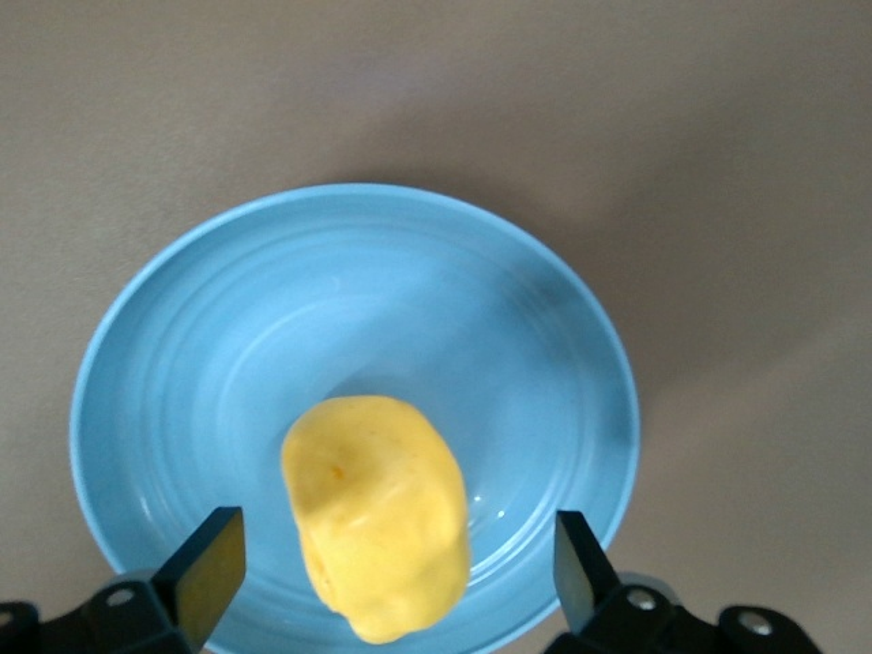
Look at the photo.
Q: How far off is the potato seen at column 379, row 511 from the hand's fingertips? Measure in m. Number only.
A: 0.013
